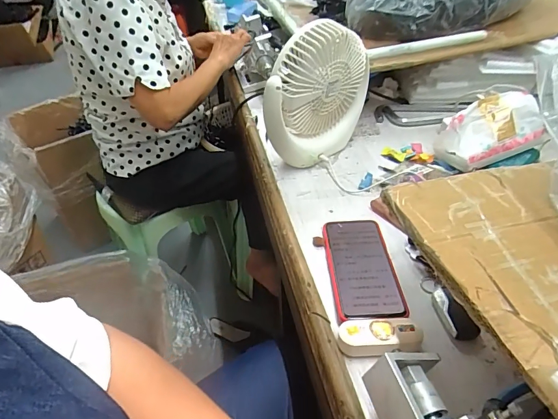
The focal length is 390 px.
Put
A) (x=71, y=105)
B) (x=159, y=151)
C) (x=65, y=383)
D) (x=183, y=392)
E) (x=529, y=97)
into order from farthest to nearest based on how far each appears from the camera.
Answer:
(x=71, y=105) → (x=159, y=151) → (x=529, y=97) → (x=183, y=392) → (x=65, y=383)

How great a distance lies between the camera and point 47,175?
4.322 ft

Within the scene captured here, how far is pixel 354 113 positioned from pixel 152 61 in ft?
1.269

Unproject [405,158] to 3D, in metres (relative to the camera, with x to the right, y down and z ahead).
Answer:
(0.215, -0.087, 0.656)

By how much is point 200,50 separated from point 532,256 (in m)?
0.932

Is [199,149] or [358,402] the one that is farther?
[199,149]

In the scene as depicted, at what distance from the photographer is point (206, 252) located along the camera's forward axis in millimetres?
1593

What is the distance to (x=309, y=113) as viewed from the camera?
1.964ft

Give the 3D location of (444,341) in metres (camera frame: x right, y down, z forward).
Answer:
(0.176, 0.140, 0.411)

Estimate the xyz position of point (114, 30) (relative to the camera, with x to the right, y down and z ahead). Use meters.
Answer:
(-0.290, -0.316, 0.680)

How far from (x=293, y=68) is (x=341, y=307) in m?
0.326

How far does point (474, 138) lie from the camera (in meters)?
0.595

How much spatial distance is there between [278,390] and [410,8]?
70.2 centimetres

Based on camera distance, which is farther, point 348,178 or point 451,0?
point 451,0

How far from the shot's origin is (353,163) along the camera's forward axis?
66.6cm

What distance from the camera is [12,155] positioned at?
1240 mm

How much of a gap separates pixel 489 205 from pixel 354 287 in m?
0.170

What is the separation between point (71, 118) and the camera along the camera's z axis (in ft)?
5.005

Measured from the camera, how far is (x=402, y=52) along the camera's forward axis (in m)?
0.695

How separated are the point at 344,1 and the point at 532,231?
0.706 meters

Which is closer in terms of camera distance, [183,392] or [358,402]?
[183,392]

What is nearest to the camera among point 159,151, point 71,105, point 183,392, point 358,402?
point 183,392

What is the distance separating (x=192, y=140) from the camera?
38.42 inches
